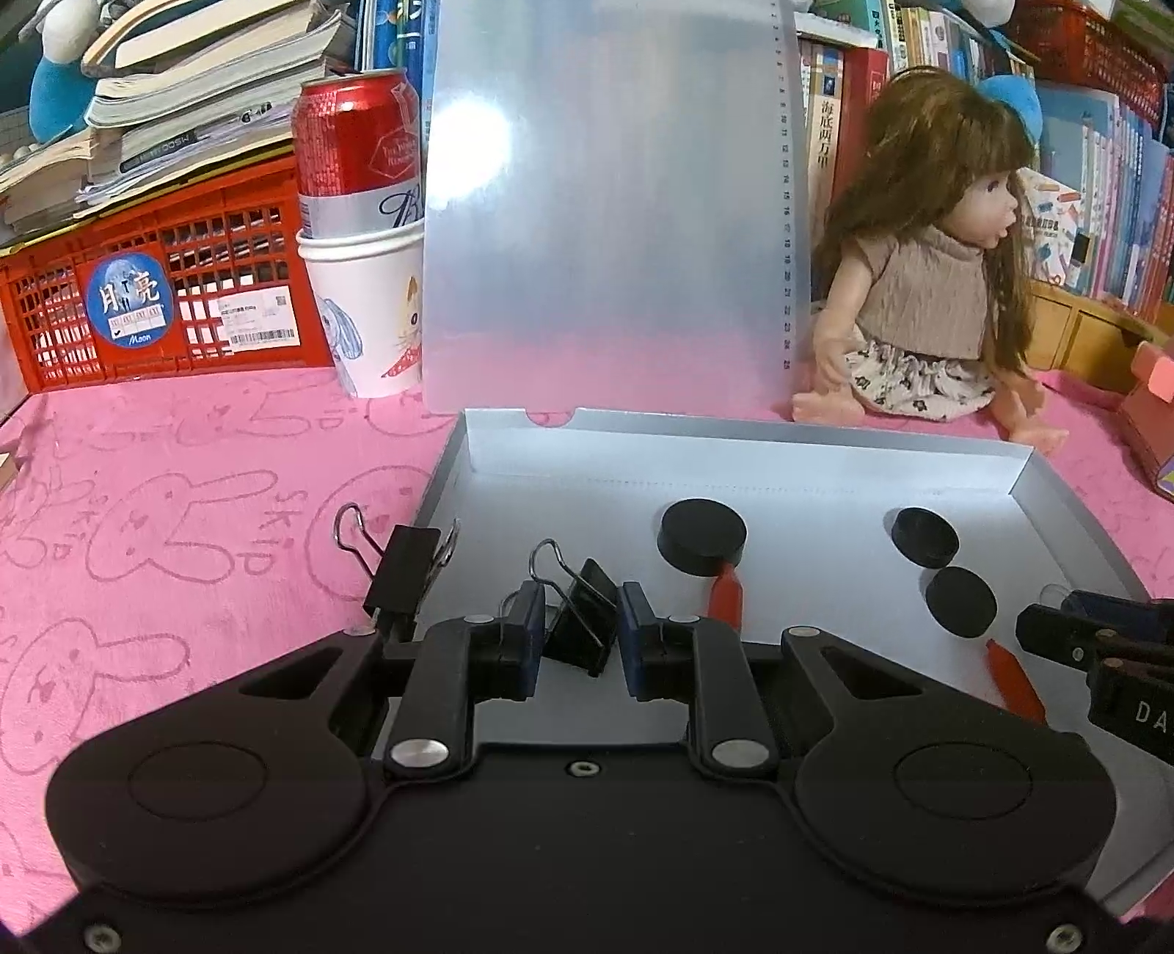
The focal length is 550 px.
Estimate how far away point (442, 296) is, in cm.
27.5
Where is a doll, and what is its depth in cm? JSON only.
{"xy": [919, 260], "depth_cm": 27.9}
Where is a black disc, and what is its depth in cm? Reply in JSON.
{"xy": [703, 534], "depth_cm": 20.6}
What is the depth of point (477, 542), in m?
0.21
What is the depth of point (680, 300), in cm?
30.4
